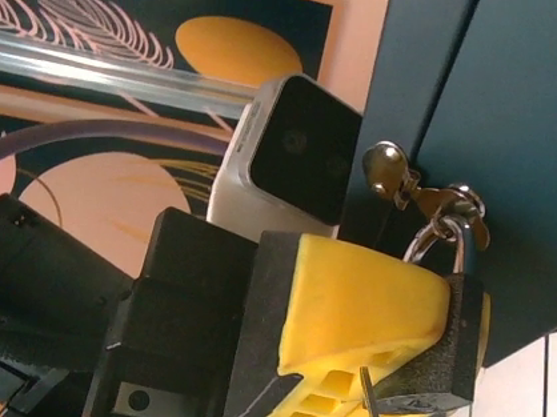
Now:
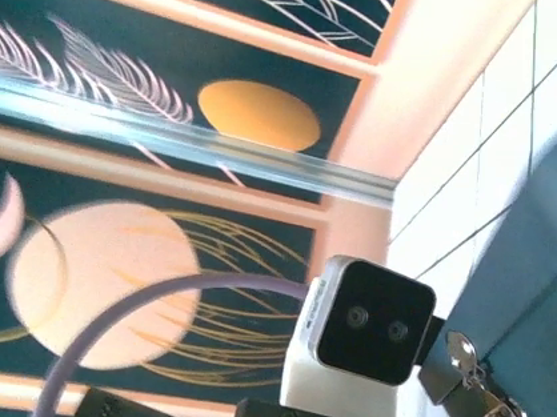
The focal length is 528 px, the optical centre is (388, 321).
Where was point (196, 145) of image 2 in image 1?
[179, 90]
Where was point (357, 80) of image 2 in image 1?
[330, 7]
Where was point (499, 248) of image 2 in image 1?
moved
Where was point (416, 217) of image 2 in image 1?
hidden
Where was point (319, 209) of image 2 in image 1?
hidden
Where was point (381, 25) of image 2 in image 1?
out of view
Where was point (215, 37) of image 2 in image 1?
out of view
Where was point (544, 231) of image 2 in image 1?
moved
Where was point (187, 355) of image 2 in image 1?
hidden
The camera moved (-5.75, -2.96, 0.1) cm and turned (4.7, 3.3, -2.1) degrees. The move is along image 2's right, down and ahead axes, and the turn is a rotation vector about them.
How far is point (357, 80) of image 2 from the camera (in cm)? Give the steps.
Match in image 1: (330, 7)
Lens distortion: small
Corrected for the turn = (330, 7) rotated by (-4.7, -3.3, 2.1) degrees = (313, 59)
Parallax in x = 313 - 357 = -44 px
Pixels from centre = 313 - 388 = -75 px
Depth = (focal length · move right - pixels from centre · move ahead) / parallax = (528 · (-5.75) - (-75) · 0.1) / (-44) = (-3036 - (-7.5)) / (-44) = -3028.5 / (-44) = 68.8 cm
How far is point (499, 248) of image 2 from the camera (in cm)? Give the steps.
Match in image 1: it moved, so can't triangulate
Estimated depth ≈ 9.5 cm
